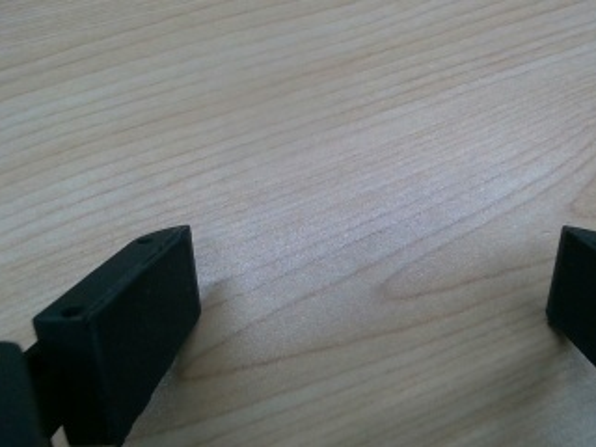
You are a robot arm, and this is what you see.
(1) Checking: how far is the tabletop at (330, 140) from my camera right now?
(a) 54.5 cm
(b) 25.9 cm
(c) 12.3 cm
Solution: c
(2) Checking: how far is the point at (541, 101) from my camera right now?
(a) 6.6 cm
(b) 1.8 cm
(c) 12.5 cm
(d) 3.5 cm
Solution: c
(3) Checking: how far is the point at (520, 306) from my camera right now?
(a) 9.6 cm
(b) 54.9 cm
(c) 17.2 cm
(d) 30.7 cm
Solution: a
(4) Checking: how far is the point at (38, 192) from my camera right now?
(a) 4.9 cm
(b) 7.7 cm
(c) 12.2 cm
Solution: c
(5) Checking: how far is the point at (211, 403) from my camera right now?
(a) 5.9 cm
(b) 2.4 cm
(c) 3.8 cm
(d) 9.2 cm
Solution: d
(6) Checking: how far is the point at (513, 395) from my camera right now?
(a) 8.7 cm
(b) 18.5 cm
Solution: a
